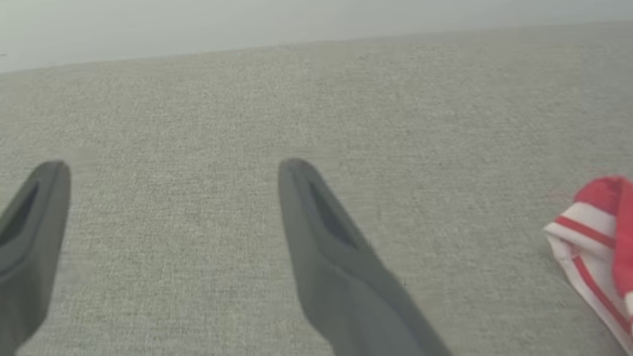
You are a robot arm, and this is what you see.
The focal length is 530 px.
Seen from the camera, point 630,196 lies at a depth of 0.224m.
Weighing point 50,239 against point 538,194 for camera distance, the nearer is point 50,239.
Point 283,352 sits 0.214m from the camera.
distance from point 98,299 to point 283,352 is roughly 0.086m
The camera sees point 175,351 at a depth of 0.212m.
